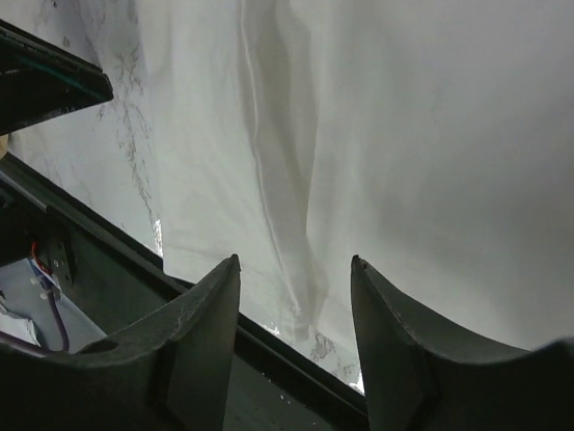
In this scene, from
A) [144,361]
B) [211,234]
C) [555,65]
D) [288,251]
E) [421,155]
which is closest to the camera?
[144,361]

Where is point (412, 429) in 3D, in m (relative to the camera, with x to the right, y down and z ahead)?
(0.022, 0.037, 0.069)

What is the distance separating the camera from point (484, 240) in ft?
0.468

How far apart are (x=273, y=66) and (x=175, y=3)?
0.225ft

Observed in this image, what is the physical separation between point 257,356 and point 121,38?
21.8cm

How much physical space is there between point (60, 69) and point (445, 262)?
196 millimetres

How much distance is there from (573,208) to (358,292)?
0.233ft

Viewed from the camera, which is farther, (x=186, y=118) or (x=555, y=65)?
(x=186, y=118)

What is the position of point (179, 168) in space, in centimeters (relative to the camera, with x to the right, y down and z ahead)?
(-6.6, -2.9, 25.1)

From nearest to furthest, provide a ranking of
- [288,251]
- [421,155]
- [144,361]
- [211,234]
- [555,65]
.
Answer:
[144,361] → [555,65] → [421,155] → [288,251] → [211,234]

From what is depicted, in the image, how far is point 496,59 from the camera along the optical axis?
12.1cm

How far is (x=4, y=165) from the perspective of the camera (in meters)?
0.484

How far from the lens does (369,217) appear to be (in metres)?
0.172

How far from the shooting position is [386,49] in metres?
0.142

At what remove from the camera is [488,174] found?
134 millimetres

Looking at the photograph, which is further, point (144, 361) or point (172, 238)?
point (172, 238)

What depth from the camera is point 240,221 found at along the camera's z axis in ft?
0.753

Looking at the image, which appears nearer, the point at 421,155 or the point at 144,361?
the point at 144,361

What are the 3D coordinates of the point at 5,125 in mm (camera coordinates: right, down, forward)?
(-131, -42, 190)

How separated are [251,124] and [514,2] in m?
0.119

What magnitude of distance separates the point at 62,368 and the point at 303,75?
0.488ft

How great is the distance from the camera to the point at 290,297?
0.223 metres

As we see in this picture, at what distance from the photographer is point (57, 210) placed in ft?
1.394
